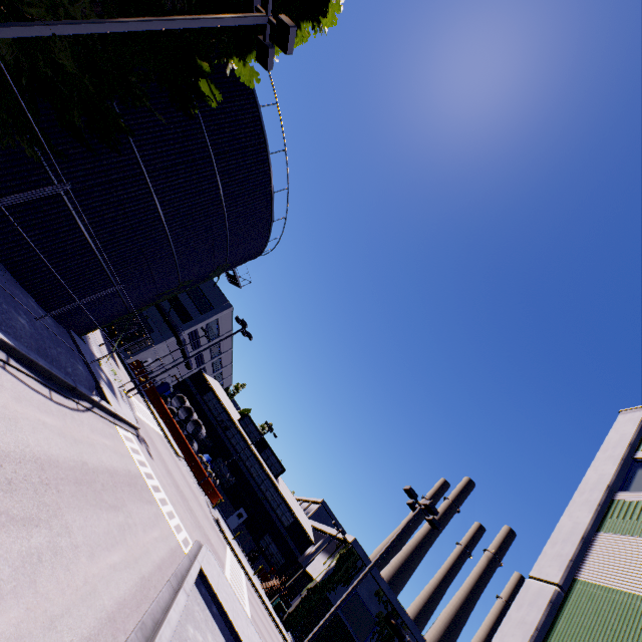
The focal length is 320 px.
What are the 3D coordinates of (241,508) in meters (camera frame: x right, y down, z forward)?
(-11.34, 26.61, 45.66)

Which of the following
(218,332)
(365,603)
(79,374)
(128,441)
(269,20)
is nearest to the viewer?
(269,20)

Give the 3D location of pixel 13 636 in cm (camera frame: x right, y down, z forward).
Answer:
(-359, 368, 375)

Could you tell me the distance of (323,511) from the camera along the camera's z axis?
212 ft

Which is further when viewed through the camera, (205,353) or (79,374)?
(205,353)

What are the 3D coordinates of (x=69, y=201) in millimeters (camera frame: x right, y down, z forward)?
(-9712, -4633, 12406)

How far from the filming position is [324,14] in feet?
42.9

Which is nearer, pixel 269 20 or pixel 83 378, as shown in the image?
pixel 269 20

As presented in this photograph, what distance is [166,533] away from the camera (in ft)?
41.0

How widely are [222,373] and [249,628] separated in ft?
187

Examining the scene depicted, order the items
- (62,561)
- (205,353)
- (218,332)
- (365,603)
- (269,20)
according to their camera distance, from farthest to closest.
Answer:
(205,353) → (218,332) → (365,603) → (269,20) → (62,561)

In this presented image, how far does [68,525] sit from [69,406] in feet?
17.7

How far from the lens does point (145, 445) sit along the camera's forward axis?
19609 millimetres

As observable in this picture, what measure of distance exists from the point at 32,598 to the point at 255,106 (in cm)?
1789

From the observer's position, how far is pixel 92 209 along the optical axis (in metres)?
13.0

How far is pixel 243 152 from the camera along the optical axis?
15.9m

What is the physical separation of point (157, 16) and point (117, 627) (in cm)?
1374

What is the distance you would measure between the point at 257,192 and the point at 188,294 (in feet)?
107

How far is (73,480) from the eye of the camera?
7.57 m

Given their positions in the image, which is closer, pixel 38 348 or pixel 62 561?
pixel 62 561

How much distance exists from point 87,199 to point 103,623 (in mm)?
13538

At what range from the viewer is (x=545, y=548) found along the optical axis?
29.8ft

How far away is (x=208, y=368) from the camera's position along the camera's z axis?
201ft
